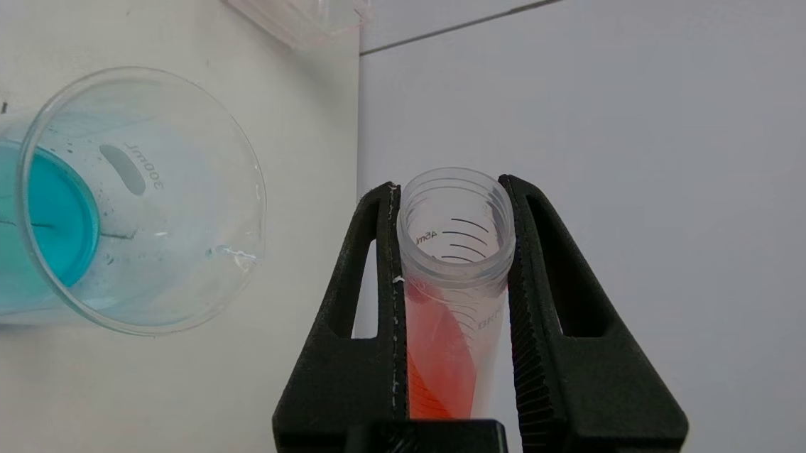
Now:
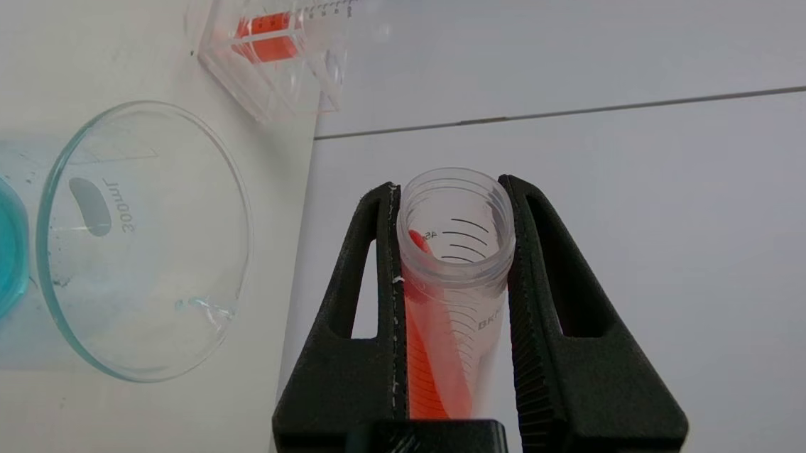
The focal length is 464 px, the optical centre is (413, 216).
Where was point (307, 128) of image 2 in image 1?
[350, 43]
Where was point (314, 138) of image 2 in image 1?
[360, 53]
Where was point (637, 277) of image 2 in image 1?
[724, 164]
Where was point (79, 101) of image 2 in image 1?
[105, 65]
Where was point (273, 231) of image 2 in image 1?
[329, 158]
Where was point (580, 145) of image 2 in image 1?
[654, 14]
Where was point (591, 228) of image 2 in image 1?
[668, 113]
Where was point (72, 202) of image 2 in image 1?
[108, 166]
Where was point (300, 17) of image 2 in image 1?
out of view
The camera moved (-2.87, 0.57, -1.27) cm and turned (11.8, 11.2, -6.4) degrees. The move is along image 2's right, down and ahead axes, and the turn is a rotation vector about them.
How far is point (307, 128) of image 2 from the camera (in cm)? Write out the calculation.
Match in image 1: (350, 43)
Lens distortion: small
With the camera's turn undone = (350, 43) rotated by (-11.8, -11.2, 6.4) degrees = (275, 130)
Parallax in x = 275 - 307 = -32 px
Pixels from centre = 275 - 413 = -138 px
Depth = (focal length * move right - pixels from centre * move ahead) / parallax = (464 * (-2.87) - (-138) * (-1.27)) / (-32) = (-1331.68 - 175.26) / (-32) = -1506.94 / (-32) = 47.1 cm
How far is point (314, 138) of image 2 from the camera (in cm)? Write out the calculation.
Match in image 1: (360, 53)
Lens distortion: small
With the camera's turn undone = (360, 53) rotated by (-11.8, -11.2, 6.4) degrees = (283, 141)
Parallax in x = 283 - 314 = -31 px
Pixels from centre = 283 - 413 = -130 px
Depth = (focal length * move right - pixels from centre * move ahead) / parallax = (464 * (-2.87) - (-130) * (-1.27)) / (-31) = (-1331.68 - 165.1) / (-31) = -1496.78 / (-31) = 48.3 cm
